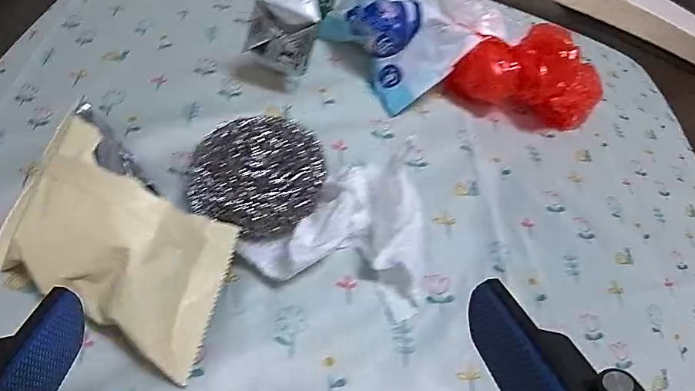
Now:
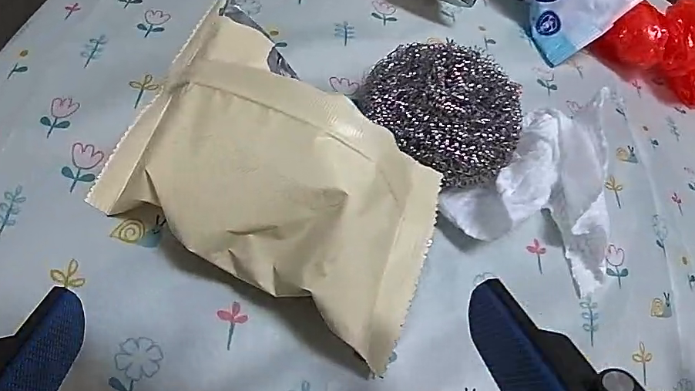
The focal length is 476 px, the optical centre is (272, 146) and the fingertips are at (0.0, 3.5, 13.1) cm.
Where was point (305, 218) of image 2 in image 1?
[108, 268]
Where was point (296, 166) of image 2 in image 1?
[98, 231]
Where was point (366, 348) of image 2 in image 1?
[167, 365]
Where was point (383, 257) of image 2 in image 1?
[177, 295]
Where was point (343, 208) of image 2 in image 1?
[128, 260]
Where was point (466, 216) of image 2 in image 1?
[271, 260]
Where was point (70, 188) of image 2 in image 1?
out of view
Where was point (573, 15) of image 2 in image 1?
[413, 65]
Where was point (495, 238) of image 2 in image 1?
[293, 277]
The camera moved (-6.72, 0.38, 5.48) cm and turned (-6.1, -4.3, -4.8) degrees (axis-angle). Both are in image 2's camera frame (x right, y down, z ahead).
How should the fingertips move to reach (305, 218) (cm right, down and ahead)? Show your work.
Same point in image 1: (108, 268)
Lens distortion: too large to triangulate
Depth ≈ 13.9 cm
Right of the camera = (x - centre x) · depth / focal length = (305 - 272) · 13.9 / 476 = 1.0 cm
Down from the camera = (y - centre y) · depth / focal length = (218 - 146) · 13.9 / 476 = 2.1 cm
From the fingertips = (right, down, depth) - fingertips = (1.0, 2.1, 13.9) - (0.0, 3.5, 13.1) = (1.0, -1.4, 0.8) cm
Is that point where the fingertips would close? maybe
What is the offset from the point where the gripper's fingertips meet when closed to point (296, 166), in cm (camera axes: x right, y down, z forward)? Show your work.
Same point in image 1: (98, 231)
Lens distortion: too large to triangulate
Depth ≈ 14.1 cm
Right of the camera = (x - centre x) · depth / focal length = (296 - 272) · 14.1 / 476 = 0.7 cm
Down from the camera = (y - centre y) · depth / focal length = (166 - 146) · 14.1 / 476 = 0.6 cm
From the fingertips = (right, down, depth) - fingertips = (0.7, 0.6, 14.1) - (0.0, 3.5, 13.1) = (0.7, -2.9, 1.0) cm
Is that point where the fingertips would close? no
